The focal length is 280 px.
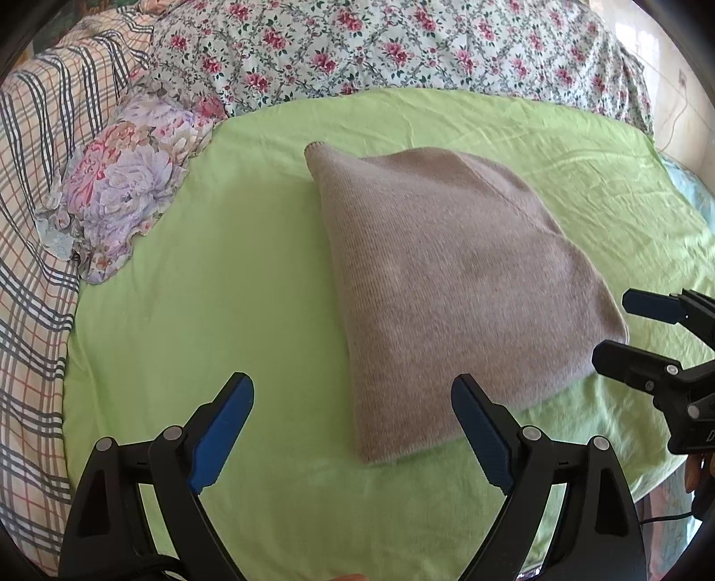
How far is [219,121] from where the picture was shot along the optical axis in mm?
469

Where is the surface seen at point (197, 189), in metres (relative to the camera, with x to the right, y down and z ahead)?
(-0.267, -0.188, 0.388)

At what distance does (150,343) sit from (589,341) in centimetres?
42.5

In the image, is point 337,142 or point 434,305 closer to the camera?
point 434,305

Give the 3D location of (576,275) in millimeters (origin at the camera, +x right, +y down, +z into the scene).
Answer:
(193, -20, 182)

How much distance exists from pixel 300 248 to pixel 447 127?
36.2 centimetres

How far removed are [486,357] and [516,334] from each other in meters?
0.031

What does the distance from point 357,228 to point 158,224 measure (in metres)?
0.371

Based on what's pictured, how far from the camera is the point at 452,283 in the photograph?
184mm

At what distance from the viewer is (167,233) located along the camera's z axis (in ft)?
1.127

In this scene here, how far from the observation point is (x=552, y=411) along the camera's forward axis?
161 millimetres

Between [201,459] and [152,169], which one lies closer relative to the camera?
[201,459]

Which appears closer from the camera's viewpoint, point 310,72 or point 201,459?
point 201,459

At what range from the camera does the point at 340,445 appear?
0.572ft

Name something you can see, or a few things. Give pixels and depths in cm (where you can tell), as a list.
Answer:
- plaid blanket [31,224]
- beige knit sweater [447,277]: 18.6 cm
- green sheet [215,277]: 28.8 cm
- floral quilt [402,49]
- small flowered pillow [125,188]

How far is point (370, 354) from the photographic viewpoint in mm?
173

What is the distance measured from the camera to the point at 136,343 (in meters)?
0.247

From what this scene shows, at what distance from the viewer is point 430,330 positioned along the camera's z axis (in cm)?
17.3
